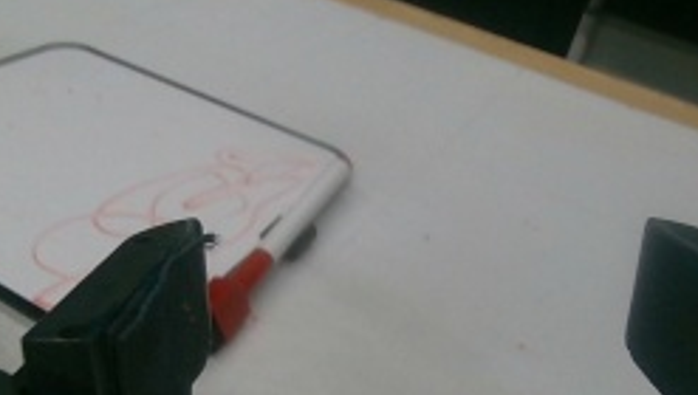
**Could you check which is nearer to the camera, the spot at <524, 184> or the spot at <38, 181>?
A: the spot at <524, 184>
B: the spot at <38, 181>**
B

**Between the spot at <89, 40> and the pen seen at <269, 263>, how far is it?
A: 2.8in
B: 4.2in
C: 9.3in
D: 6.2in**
C

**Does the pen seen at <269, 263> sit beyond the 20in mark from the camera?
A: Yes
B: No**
B

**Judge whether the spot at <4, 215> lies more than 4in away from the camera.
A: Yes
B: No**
A

